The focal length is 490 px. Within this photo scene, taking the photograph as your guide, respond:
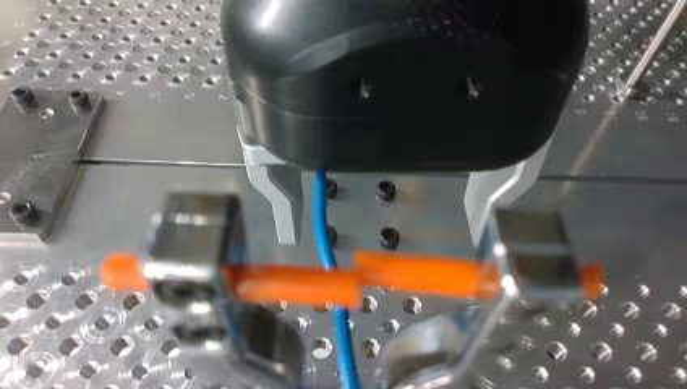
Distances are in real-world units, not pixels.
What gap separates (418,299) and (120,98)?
20.7 centimetres

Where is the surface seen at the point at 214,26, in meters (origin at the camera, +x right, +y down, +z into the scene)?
(-0.092, -0.126, 0.340)

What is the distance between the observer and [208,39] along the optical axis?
33.0 cm

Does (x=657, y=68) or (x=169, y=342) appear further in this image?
(x=657, y=68)

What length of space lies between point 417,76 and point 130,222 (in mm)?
200

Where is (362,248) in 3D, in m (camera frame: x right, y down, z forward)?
(0.006, 0.019, 0.236)

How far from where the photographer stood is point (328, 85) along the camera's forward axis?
7.6 cm

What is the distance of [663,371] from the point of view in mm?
208

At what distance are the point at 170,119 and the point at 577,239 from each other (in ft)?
0.75

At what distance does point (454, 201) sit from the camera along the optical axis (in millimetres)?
258

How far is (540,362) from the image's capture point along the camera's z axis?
0.681 ft

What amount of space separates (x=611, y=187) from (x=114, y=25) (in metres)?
0.33

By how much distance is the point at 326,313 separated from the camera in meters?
0.21

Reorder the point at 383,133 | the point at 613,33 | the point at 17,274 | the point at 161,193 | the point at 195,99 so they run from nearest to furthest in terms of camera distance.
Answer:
the point at 383,133 → the point at 17,274 → the point at 161,193 → the point at 195,99 → the point at 613,33

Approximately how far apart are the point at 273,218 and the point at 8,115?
0.16 m

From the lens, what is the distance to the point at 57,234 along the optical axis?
230 mm

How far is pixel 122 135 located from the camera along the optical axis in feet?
0.89

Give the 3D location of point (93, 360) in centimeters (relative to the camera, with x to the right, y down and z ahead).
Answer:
(-10.1, 6.0, 19.6)

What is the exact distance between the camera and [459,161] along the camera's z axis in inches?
3.54

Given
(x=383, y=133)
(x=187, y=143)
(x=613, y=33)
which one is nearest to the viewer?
(x=383, y=133)

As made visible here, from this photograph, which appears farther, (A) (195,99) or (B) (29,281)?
(A) (195,99)

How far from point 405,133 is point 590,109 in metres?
0.27

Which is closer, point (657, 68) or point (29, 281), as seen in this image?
point (29, 281)
